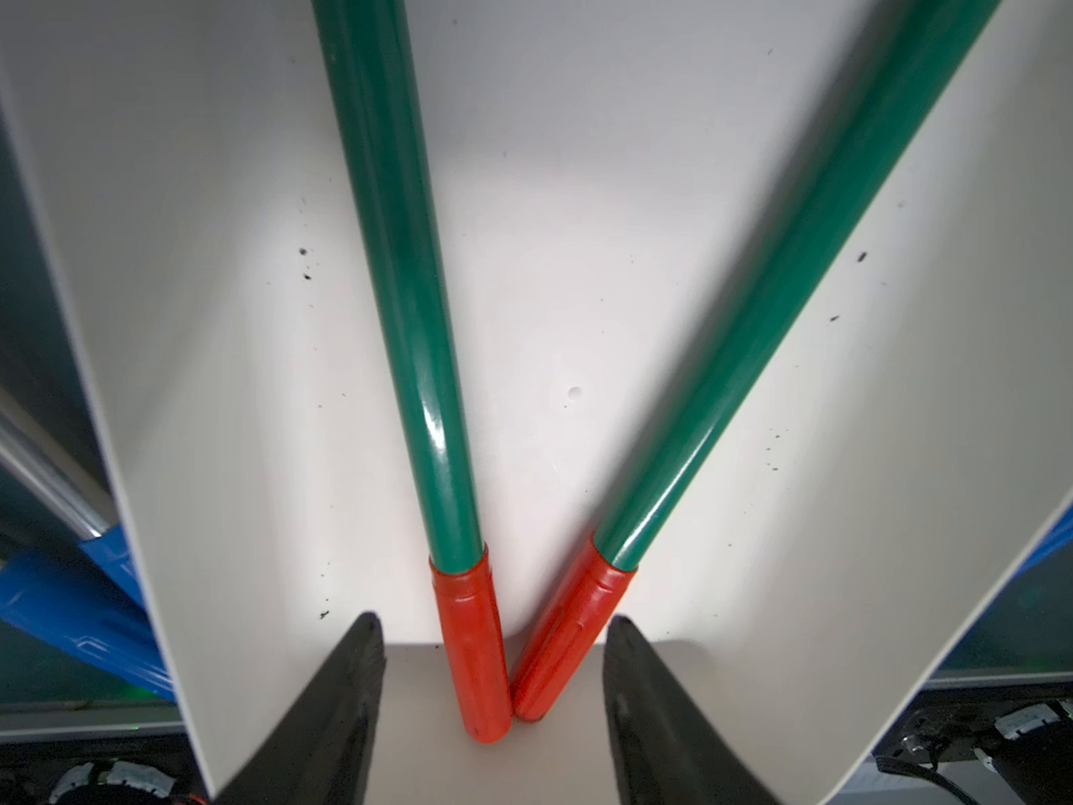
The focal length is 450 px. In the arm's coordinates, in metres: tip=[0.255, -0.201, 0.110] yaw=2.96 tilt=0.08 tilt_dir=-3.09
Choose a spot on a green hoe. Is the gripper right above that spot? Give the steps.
Green hoe: at (413, 314)
Where the gripper would land: (475, 418)
Gap right in the image ≈ -0.017 m
Gap up in the image ≈ 0.050 m
Image right, in the arm's axes = (cos(yaw), sin(yaw)) = (cos(2.96), sin(2.96)) = (-0.984, 0.181)
Image up, in the arm's axes = (-sin(yaw), cos(yaw)) = (-0.181, -0.984)
Move = gap right * image right + gap up * image up = -0.017 * (-0.984, 0.181) + 0.050 * (-0.181, -0.984) = (0.008, -0.052) m
New position = tip + move = (0.255, -0.201) + (0.008, -0.052) = (0.263, -0.253) m
Distance to move = sqrt(0.008^2 + (-0.052)^2) = 0.053 m
Lined up (within 0.02 m)? 0.053 >= 0.02, so no
